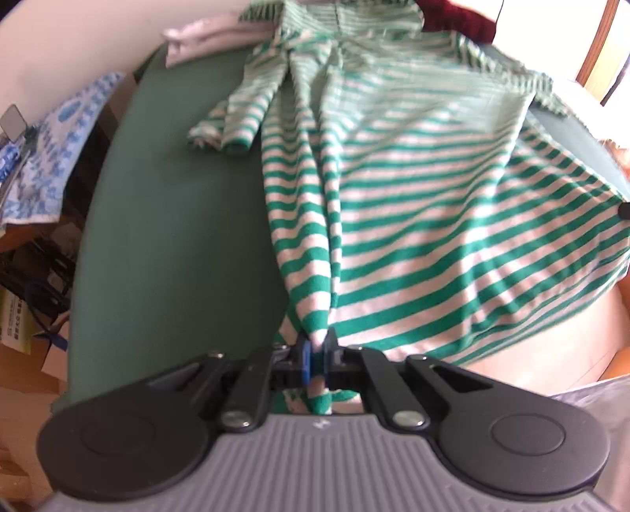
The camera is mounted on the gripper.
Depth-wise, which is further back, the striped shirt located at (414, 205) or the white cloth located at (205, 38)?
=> The farther one is the white cloth.
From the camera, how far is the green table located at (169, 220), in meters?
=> Looks like 0.240 meters.
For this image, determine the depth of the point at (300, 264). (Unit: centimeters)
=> Estimated at 17.8 centimeters.
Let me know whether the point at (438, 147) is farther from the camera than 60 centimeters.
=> no
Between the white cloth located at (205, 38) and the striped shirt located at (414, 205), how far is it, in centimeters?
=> Straight line: 51.0 centimeters.
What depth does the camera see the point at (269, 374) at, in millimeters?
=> About 85 millimeters from the camera.
